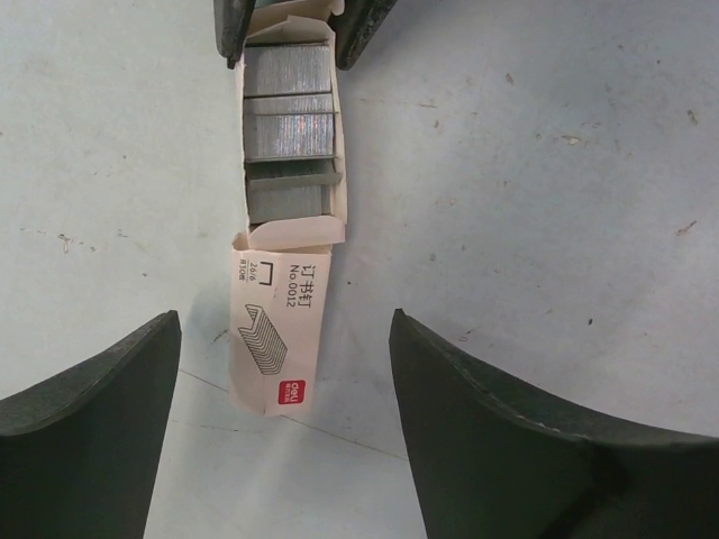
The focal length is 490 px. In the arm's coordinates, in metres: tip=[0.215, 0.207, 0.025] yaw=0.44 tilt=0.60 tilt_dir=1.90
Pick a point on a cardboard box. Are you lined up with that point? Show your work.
Cardboard box: at (282, 247)
Where the gripper would land, going straight down: (283, 324)
Offset right in the picture ≈ 0.000 m
Offset up in the picture ≈ 0.024 m
Picture right, in the arm's axes = (cos(yaw), sin(yaw)) = (cos(0.44), sin(0.44)) = (0.905, 0.426)
Picture up, in the arm's axes = (-sin(yaw), cos(yaw)) = (-0.426, 0.905)
Move = offset right × picture right + offset up × picture up = 0.000 × (0.905, 0.426) + 0.024 × (-0.426, 0.905) = (-0.010, 0.022) m
Goal = tip + move = (0.215, 0.207) + (-0.010, 0.022) = (0.205, 0.229) m
Length of the move = √((-0.010)² + 0.022²) = 0.024 m
Lined up (within 0.02 m)? 0.024 ≥ 0.02, so no
